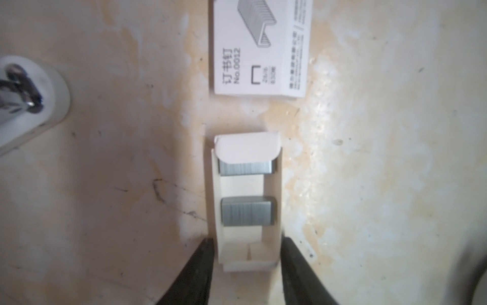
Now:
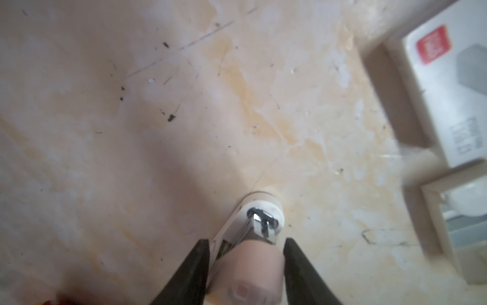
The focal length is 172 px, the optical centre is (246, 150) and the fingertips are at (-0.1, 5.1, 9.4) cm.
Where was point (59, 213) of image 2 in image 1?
out of view
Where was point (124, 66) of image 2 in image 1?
out of view
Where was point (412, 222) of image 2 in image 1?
[205, 188]
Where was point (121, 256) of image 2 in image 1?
out of view
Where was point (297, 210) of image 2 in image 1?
[89, 115]
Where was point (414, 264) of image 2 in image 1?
[196, 244]
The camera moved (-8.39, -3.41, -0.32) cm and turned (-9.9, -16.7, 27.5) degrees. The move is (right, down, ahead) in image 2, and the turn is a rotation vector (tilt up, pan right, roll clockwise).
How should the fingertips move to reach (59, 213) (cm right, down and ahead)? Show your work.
Match in image 1: out of view, so can't triangulate
Depth ≈ 13.1 cm
Right of the camera ≈ -14.4 cm
Down from the camera ≈ 4.5 cm
Offset = (right, down, depth) - fingertips = (-14.4, 4.5, 13.1) - (-0.1, 5.1, 9.4) = (-14.3, -0.6, 3.7) cm
Would closing now pinch that exact spot? no
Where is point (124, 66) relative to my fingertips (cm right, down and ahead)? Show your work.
Match in image 1: out of view, so can't triangulate
Depth ≈ 8.5 cm
Right of the camera ≈ -6.1 cm
Down from the camera ≈ -3.9 cm
Offset = (right, down, depth) - fingertips = (-6.1, -3.9, 8.5) - (-0.1, 5.1, 9.4) = (-6.0, -9.0, -0.9) cm
Would closing now pinch that exact spot? no
